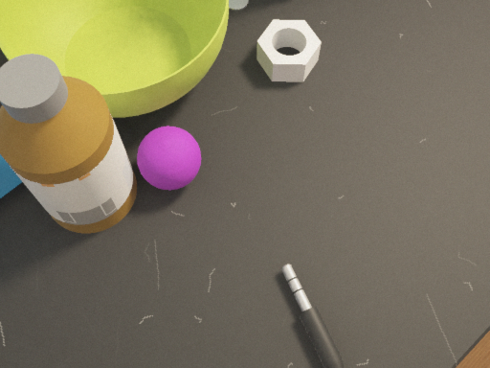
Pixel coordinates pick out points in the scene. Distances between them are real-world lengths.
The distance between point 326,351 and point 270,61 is 0.193 metres.
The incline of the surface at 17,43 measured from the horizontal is 69 deg.
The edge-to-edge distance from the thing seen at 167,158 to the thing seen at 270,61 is 0.078 metres.
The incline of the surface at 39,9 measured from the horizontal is 59 deg.
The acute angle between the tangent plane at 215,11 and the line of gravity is 26 deg.
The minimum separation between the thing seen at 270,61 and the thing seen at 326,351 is 0.136 metres.
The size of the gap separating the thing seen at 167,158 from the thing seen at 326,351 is 0.077 metres.
